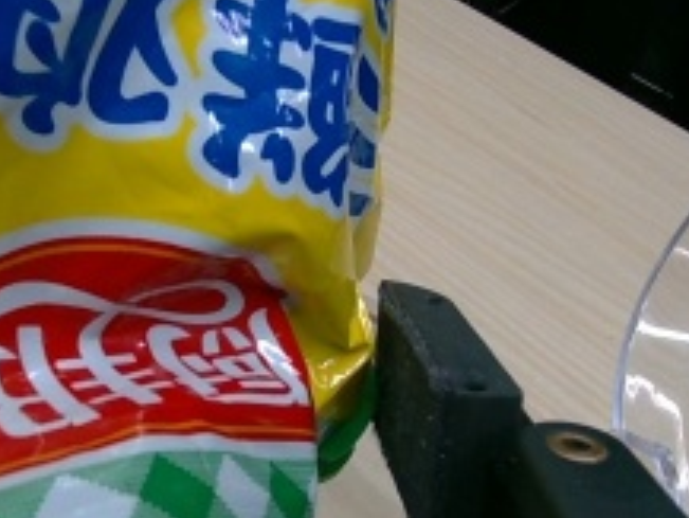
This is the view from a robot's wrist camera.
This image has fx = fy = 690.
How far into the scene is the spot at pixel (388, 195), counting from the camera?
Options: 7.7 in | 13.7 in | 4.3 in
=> 13.7 in
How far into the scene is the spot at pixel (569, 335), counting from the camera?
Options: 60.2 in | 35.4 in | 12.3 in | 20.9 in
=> 12.3 in
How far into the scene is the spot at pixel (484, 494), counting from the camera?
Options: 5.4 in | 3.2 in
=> 3.2 in
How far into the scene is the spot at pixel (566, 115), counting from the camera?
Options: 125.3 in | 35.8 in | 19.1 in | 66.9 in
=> 19.1 in
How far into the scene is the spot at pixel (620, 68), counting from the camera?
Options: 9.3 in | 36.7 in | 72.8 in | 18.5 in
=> 72.8 in
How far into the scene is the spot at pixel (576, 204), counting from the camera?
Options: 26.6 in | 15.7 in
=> 15.7 in
